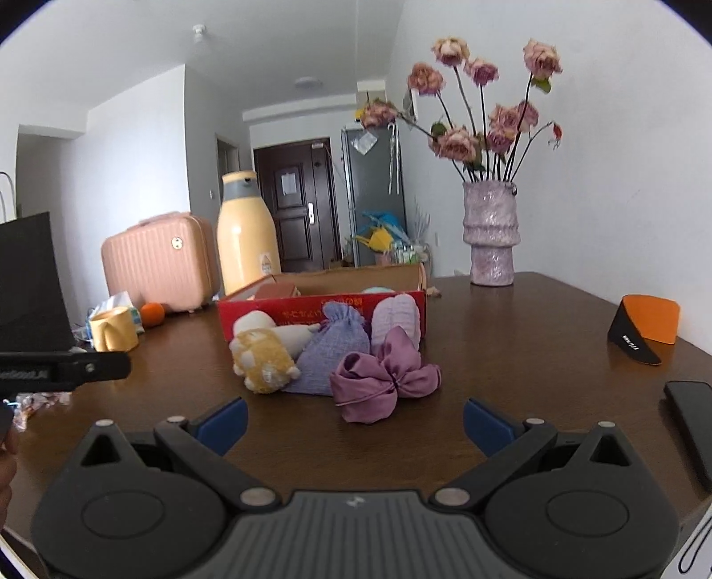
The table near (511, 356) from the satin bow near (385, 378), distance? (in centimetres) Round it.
The 3D distance between the table near (511, 356) and the satin bow near (385, 378) comes to 19 cm.
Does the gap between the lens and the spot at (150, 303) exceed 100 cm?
No.
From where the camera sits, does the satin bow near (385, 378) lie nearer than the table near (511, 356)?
Yes.
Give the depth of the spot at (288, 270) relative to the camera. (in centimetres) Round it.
The spot at (288, 270) lies at roughly 503 cm from the camera.
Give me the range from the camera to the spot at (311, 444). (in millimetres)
The spot at (311, 444) has a depth from the camera of 267 mm.
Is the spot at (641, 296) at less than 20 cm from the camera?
No.
